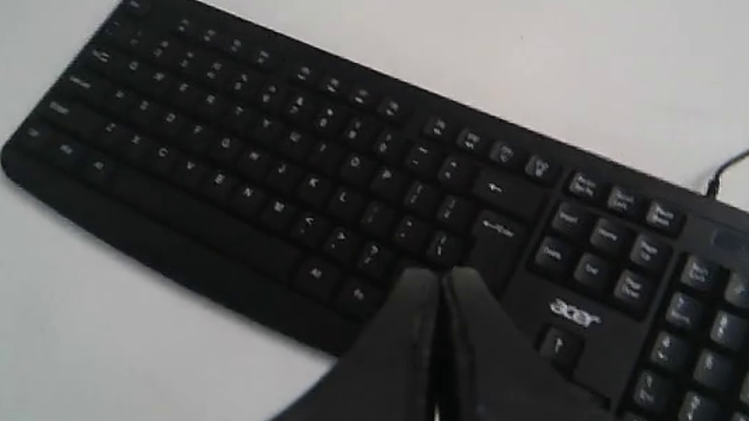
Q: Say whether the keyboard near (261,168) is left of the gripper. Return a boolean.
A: True
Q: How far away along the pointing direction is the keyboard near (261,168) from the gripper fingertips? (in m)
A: 0.243
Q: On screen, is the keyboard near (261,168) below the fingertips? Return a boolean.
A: False
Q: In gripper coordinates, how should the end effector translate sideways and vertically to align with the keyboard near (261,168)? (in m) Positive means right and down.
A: -0.089, 0.057
